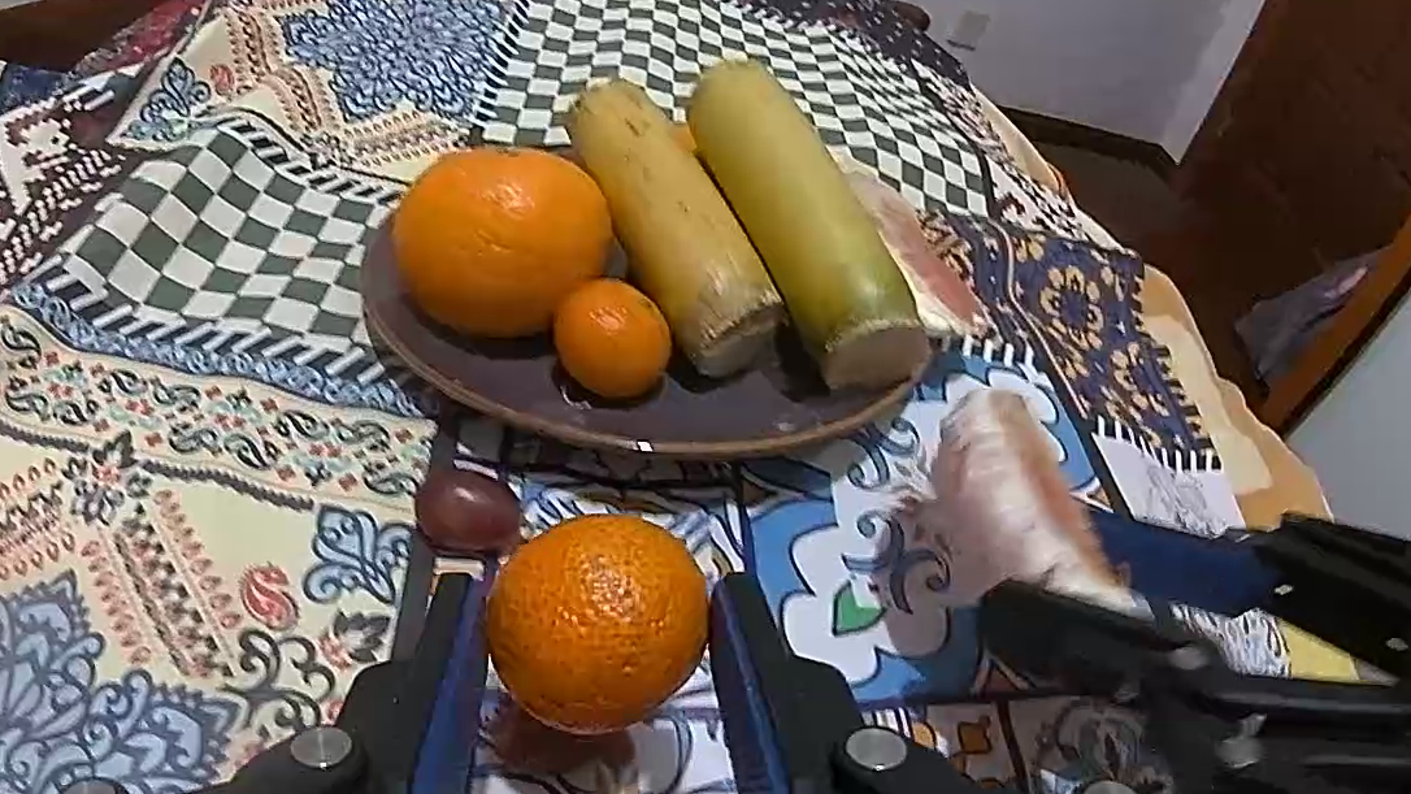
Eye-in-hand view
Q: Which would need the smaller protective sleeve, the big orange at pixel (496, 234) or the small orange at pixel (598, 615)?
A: the small orange
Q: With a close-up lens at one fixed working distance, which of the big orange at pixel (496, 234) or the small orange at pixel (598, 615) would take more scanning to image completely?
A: the big orange
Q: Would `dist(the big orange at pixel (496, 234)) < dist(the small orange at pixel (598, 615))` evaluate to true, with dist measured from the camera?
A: no
